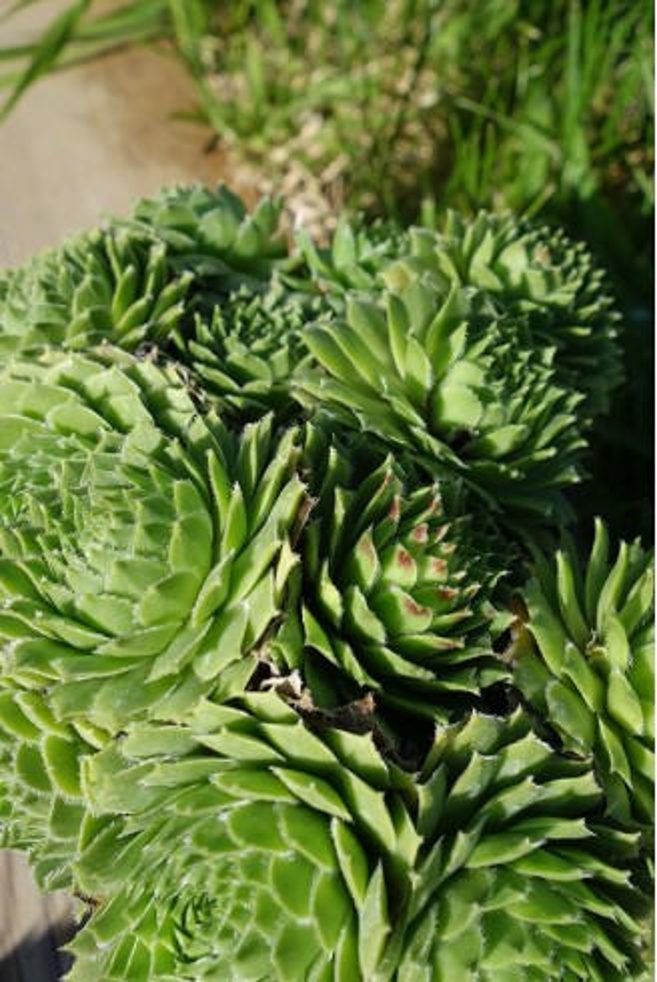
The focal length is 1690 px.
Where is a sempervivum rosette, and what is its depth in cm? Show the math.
Position in the image: (389, 590)
Endpoints: (319, 427), (429, 716)
Apparent size = sqrt((429 - 319)^2 + (716 - 427)^2) = 309 px
Real size: about 6.2 cm
Distance from the camera = focal length * real size / apparent size = 1690 * 6.2 / 309 = 33.9 cm
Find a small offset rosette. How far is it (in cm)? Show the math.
Position in the image: (535, 293)
Endpoints: (447, 217), (621, 365)
Apparent size = sqrt((621 - 447)^2 + (365 - 217)^2) = 228 px
Real size: about 5.6 cm
Distance from the camera = focal length * real size / apparent size = 1690 * 5.6 / 228 = 41.5 cm
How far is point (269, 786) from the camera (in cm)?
31.9
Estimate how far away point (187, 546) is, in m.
0.333
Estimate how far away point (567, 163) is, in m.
0.534
